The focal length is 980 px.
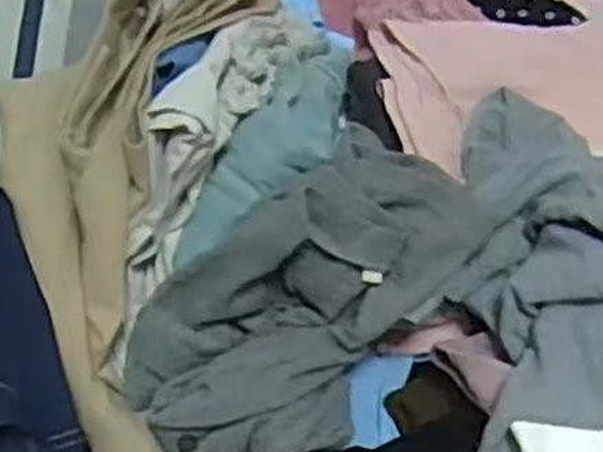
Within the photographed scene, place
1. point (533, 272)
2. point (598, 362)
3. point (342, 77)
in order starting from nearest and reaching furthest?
point (598, 362) → point (533, 272) → point (342, 77)

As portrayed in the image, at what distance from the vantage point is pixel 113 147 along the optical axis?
0.588 meters

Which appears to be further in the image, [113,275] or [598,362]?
[113,275]

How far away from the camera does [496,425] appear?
21.60 inches

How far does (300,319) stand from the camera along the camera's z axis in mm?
661

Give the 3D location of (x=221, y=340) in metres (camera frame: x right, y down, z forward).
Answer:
(-0.052, 0.074, 0.641)

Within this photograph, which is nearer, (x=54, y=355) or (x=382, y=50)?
(x=54, y=355)

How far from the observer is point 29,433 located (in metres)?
0.504

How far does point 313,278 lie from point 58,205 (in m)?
0.167

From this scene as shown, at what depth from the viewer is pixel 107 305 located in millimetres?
610

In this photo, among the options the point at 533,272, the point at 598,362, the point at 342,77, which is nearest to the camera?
the point at 598,362

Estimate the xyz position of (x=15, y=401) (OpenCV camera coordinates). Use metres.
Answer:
(-0.146, 0.090, 0.507)

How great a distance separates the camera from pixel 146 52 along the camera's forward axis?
0.630 metres

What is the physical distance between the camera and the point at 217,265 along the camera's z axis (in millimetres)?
595

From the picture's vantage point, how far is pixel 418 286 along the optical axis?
626 millimetres

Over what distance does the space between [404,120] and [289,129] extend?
0.085 metres

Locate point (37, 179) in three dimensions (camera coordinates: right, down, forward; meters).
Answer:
(-0.157, -0.028, 0.592)

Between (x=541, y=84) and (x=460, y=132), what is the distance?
0.293 feet

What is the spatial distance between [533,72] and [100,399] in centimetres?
39.2

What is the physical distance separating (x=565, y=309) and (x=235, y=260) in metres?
0.200

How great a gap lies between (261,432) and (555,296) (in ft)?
0.670

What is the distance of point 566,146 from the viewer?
649mm

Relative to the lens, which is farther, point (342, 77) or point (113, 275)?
point (342, 77)
